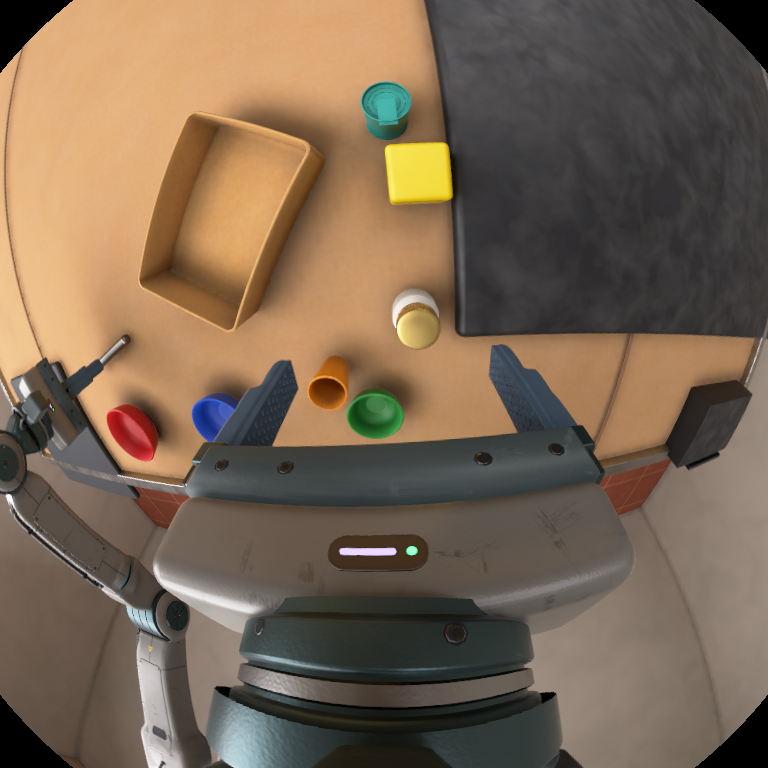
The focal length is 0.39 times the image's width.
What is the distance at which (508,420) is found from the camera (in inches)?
14.47

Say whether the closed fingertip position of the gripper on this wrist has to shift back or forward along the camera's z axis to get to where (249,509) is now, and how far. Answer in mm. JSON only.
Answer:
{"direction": "back", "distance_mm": 103}

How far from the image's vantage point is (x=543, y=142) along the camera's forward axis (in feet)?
0.591

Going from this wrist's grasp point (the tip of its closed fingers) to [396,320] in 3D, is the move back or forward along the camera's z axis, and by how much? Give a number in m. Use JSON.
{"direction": "forward", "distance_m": 0.094}

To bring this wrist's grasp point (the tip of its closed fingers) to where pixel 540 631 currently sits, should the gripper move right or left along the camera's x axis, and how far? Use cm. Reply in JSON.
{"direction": "right", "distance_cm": 4.0}

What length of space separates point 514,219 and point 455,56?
0.171 meters

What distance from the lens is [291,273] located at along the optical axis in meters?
0.277

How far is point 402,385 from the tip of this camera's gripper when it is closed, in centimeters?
18.1

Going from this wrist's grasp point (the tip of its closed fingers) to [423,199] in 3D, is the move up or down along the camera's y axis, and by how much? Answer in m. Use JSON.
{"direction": "up", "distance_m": 0.133}

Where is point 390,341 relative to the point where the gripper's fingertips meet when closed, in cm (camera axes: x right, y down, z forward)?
(0.3, -3.6, 15.1)

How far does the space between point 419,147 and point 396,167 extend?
2.5cm

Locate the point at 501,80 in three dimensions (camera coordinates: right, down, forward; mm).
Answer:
(105, -271, 150)

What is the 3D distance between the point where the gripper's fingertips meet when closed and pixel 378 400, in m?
0.185

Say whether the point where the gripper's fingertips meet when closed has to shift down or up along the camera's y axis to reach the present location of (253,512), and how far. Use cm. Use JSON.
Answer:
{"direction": "down", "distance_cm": 3.9}

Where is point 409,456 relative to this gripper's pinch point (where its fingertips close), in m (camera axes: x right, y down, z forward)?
(0.002, 0.027, -0.091)

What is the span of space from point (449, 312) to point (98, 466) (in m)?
0.815

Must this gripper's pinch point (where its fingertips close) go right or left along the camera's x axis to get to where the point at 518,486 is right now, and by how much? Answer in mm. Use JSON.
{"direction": "right", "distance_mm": 27}

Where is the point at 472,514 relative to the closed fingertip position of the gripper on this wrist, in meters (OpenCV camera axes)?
(0.014, 0.036, -0.108)

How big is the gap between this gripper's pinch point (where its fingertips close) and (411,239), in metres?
0.160

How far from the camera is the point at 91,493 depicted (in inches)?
60.69
